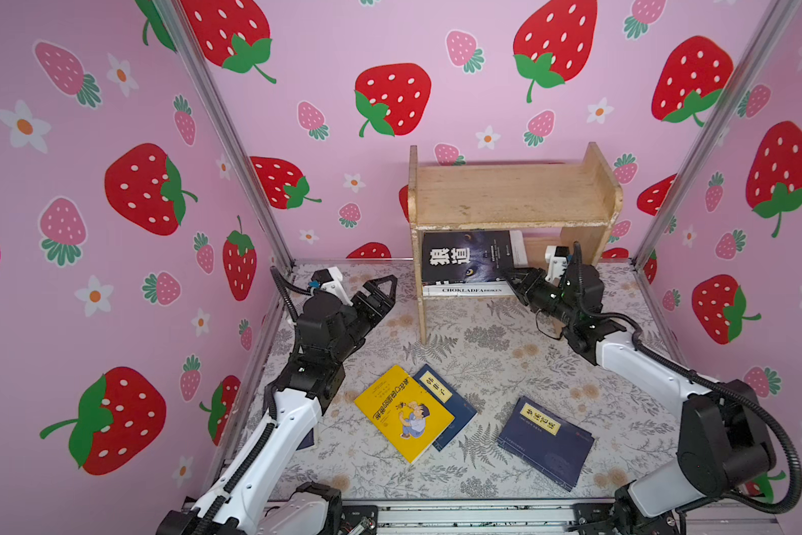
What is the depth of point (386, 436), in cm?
85.7
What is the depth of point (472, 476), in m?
0.82
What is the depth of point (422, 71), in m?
0.85
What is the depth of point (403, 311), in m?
1.12
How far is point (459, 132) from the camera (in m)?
0.96
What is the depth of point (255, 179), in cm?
102.3
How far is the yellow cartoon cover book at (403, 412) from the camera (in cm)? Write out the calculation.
Real span: about 14.5 cm
Edges: (381, 434), (425, 390)
Span in pixels = sqrt((425 - 381)^2 + (434 - 390)^2) = 62 px
Focal length: about 370 px
Distance = focal length * real span / span in pixels = 370 * 14.5 / 62 = 86.5 cm
